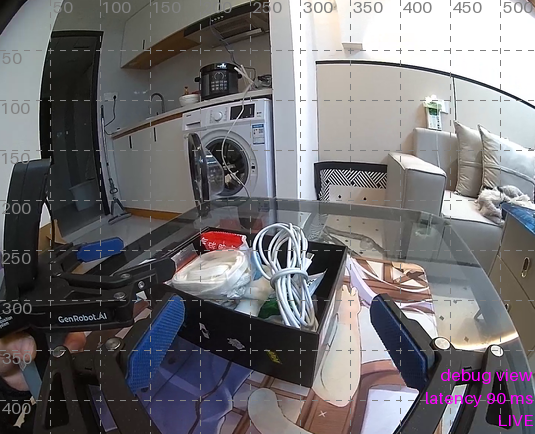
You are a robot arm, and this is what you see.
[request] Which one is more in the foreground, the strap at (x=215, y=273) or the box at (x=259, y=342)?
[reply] the box
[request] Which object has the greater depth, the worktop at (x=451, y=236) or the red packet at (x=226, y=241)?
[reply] the worktop
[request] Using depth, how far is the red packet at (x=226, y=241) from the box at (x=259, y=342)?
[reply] about 11.5 centimeters
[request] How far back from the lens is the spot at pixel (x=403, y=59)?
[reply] about 111.0 centimeters
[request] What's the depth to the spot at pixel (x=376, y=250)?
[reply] about 37.3 centimeters
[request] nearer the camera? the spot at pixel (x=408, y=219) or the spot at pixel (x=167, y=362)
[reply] the spot at pixel (x=167, y=362)
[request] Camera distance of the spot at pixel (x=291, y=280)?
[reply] about 17.1 centimeters
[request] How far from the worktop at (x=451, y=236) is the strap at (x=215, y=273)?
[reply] about 48.4 centimeters
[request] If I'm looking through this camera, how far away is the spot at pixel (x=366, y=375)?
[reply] about 14.4 centimeters
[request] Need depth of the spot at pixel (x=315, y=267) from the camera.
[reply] about 23.2 centimeters
